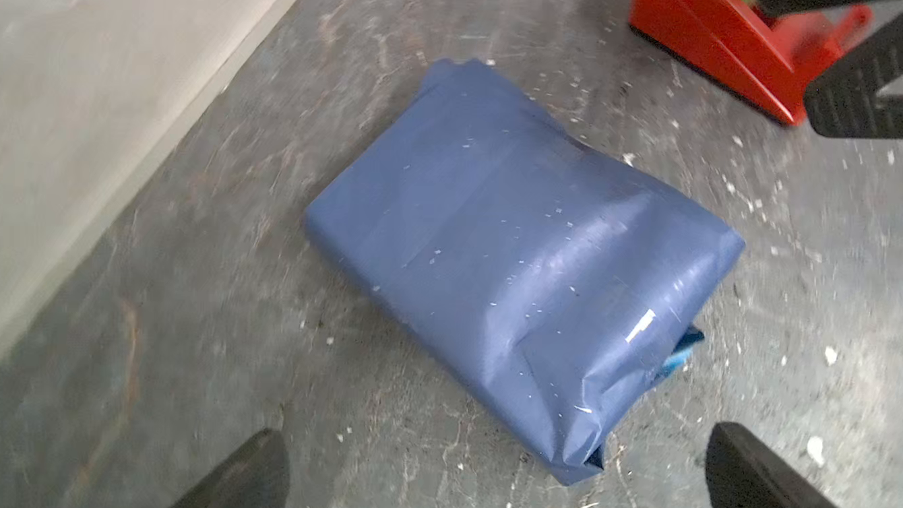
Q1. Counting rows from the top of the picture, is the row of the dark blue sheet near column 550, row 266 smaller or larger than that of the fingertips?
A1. The row number is smaller for the dark blue sheet near column 550, row 266.

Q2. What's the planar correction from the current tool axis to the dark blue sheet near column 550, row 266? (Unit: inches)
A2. The gripper should go 1.1 inches to the right and 1.7 inches down.

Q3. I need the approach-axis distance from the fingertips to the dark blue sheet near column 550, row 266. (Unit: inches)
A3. I'd say 5.1 inches.

